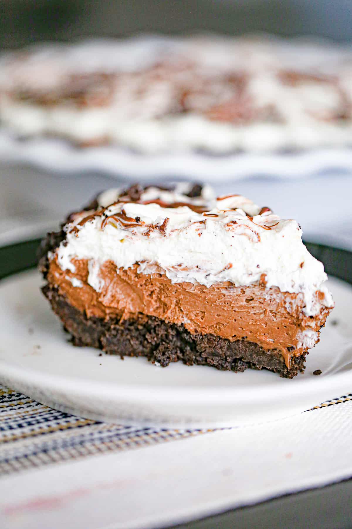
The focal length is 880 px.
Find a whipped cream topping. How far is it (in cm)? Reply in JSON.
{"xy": [195, 242], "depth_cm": 30.7}
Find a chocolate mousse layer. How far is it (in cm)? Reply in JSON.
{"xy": [191, 306], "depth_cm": 31.9}
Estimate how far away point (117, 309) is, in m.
0.33
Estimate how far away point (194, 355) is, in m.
0.32
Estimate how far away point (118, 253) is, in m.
0.32
